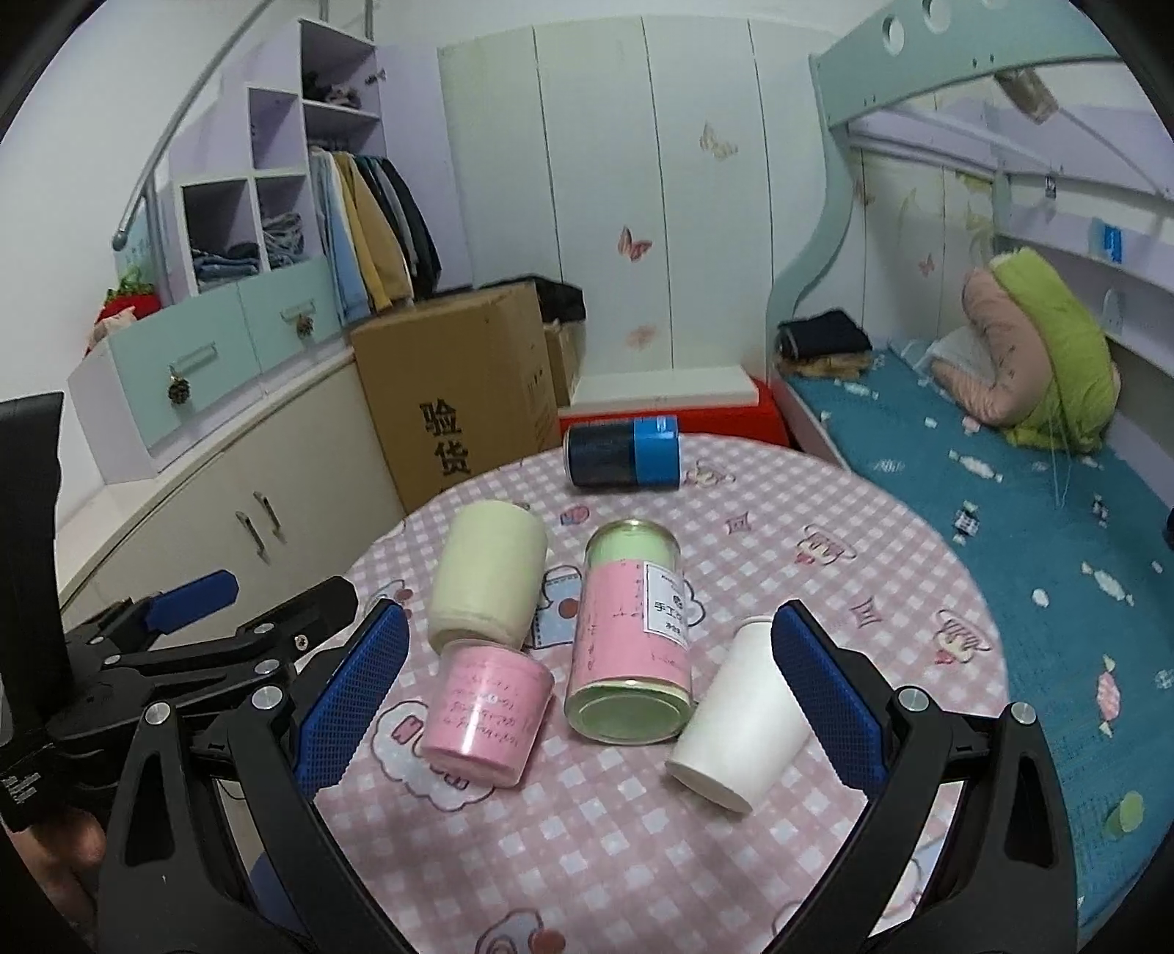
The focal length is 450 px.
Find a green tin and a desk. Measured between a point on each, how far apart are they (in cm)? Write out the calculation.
Green tin: at (635, 639), depth ≈ 21.9 cm
Desk: at (844, 529), depth ≈ 35.5 cm
Offset in the image plane ≈ 20.8 cm
Depth offset = 35.5 − 21.9 = 13.6 cm
Straight-line distance = √(offset in the image plane² + depth offset²) = √(20.8² + 13.6²) = 24.9 cm
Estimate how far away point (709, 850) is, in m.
0.16
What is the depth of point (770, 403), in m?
1.45
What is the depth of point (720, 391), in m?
1.46
